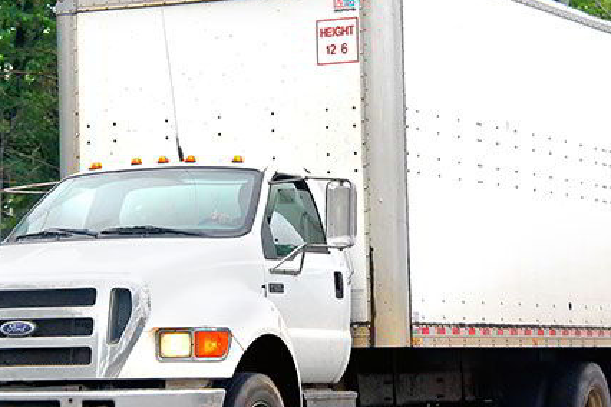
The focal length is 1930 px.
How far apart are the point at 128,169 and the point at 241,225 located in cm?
123

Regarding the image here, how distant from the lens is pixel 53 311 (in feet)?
37.1

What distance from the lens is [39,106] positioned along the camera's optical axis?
34.4m

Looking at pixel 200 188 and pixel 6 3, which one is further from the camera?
pixel 6 3

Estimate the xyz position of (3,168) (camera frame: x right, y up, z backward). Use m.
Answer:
(-5.38, 0.63, -34.32)

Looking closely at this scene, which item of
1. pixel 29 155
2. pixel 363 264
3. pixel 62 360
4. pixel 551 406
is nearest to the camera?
pixel 62 360

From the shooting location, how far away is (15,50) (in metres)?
35.2

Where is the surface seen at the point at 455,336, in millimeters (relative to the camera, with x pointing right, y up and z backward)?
(1106, -979, -14281)

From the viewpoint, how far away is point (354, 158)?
536 inches

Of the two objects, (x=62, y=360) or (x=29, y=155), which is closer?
(x=62, y=360)

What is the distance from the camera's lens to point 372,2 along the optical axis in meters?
13.6

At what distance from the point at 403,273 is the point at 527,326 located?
236 cm

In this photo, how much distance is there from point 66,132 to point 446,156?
2.88 m

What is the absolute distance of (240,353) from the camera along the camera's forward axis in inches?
453

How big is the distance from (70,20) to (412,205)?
10.1 ft

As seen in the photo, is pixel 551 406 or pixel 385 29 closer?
pixel 385 29

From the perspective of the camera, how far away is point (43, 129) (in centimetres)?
3447

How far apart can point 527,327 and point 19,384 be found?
5.39m

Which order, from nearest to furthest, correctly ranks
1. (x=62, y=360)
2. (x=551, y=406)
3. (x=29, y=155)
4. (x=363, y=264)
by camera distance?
(x=62, y=360) → (x=363, y=264) → (x=551, y=406) → (x=29, y=155)

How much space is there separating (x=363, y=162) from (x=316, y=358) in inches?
62.4

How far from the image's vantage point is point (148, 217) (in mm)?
12494

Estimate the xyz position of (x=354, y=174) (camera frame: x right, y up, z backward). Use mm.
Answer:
(348, 207, -13602)

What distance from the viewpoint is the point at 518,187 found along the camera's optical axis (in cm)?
1561
